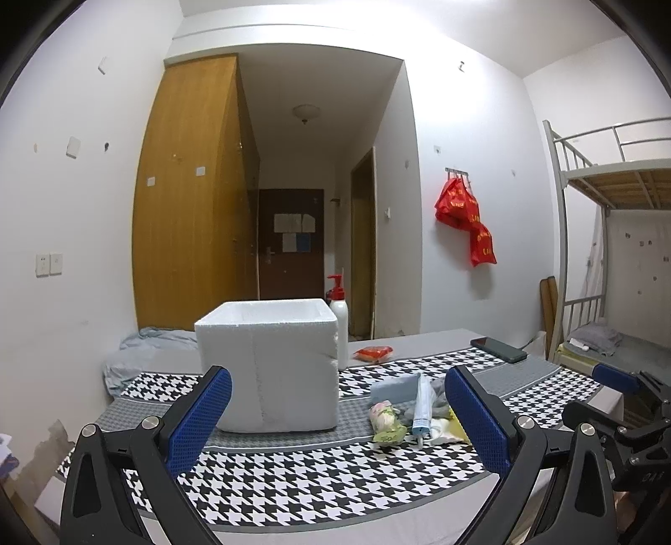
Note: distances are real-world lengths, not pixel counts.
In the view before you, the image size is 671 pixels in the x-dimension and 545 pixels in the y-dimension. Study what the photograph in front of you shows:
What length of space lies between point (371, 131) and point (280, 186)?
6.609 feet

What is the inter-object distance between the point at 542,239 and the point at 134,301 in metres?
3.280

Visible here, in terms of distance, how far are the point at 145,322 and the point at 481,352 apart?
1.797 metres

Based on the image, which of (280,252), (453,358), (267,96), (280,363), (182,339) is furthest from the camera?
(280,252)

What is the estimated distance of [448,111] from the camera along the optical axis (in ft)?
4.762

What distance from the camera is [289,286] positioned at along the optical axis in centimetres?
405.0

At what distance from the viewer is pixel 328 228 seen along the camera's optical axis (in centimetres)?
405.0

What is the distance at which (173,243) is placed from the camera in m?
1.324

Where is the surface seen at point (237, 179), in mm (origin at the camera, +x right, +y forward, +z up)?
(-894, 2032, 1003)

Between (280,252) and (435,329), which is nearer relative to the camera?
(435,329)

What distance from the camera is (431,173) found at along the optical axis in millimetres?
1485

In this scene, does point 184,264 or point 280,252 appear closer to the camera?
point 184,264

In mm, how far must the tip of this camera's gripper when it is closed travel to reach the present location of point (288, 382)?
202

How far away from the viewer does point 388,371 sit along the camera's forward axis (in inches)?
20.38

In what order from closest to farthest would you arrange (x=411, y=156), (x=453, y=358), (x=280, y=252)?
(x=453, y=358) → (x=411, y=156) → (x=280, y=252)

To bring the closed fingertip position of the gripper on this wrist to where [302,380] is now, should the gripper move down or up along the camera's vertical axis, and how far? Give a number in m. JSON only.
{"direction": "down", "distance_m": 0.077}

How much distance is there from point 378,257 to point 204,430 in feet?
7.398

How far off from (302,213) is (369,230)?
1437 millimetres

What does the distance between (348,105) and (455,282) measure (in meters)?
2.058

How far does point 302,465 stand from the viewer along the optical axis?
256 millimetres

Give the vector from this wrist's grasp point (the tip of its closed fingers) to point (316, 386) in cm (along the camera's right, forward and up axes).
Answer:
(-2.6, 18.3, -8.6)

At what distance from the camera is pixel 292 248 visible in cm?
398.1

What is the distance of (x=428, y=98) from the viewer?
141.0 cm

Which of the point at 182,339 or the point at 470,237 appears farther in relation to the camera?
the point at 470,237

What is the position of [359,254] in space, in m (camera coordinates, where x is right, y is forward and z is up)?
(0.257, 3.044, 0.440)

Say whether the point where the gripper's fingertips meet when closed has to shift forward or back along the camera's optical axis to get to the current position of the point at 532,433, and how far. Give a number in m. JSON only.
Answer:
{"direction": "back", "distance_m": 0.075}

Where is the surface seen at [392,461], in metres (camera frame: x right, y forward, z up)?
(0.067, 0.258, -0.206)
